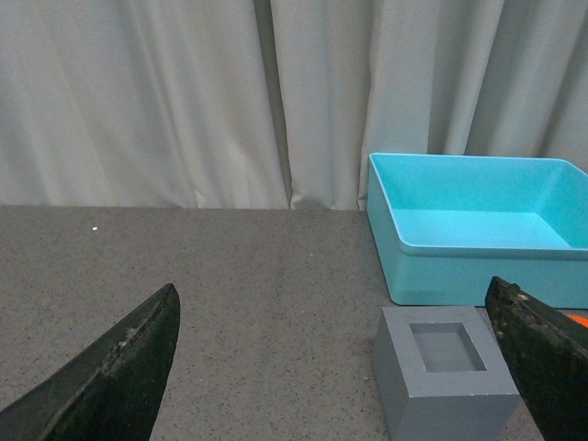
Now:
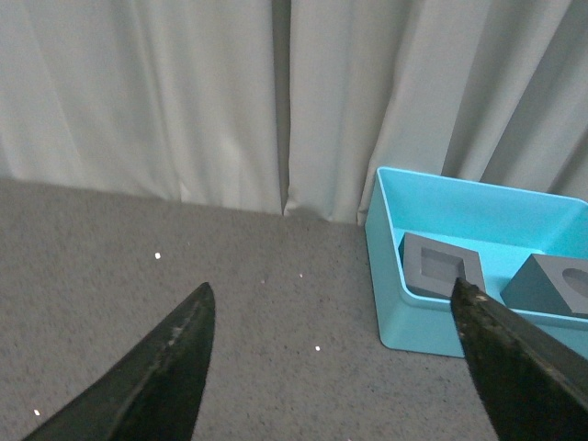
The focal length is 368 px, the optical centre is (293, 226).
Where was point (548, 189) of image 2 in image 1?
[530, 155]
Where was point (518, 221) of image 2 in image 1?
[507, 188]
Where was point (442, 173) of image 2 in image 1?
[428, 152]
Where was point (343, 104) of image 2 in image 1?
[329, 99]
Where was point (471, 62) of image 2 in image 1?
[434, 48]
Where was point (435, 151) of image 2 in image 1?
[417, 131]
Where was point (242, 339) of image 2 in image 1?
[263, 308]
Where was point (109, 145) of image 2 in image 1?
[132, 163]
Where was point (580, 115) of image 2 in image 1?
[543, 82]
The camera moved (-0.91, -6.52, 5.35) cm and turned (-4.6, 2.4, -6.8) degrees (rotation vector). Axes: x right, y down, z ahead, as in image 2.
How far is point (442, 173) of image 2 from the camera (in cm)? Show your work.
In image 1: (428, 152)
Lens distortion: small
Without the rotation = (428, 152) rotated by (4.6, -2.4, 6.8) degrees = (423, 138)
Parallax in y = 138 - 173 = -35 px
Pixels from centre = 138 - 226 = -88 px
Depth = (focal length * move down - pixels from centre * move ahead) / parallax = (368 * (-6.52) - (-88) * 5.35) / (-35) = (-2399.36 - (-470.8)) / (-35) = -1928.56 / (-35) = 55.1 cm
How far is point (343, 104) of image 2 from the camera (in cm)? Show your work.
In image 1: (329, 99)
Lens distortion: small
Without the rotation = (329, 99) rotated by (4.6, -2.4, 6.8) degrees = (331, 70)
Parallax in y = 70 - 104 = -34 px
Pixels from centre = 70 - 226 = -156 px
Depth = (focal length * move down - pixels from centre * move ahead) / parallax = (368 * (-6.52) - (-156) * 5.35) / (-34) = (-2399.36 - (-834.6)) / (-34) = -1564.76 / (-34) = 46.0 cm
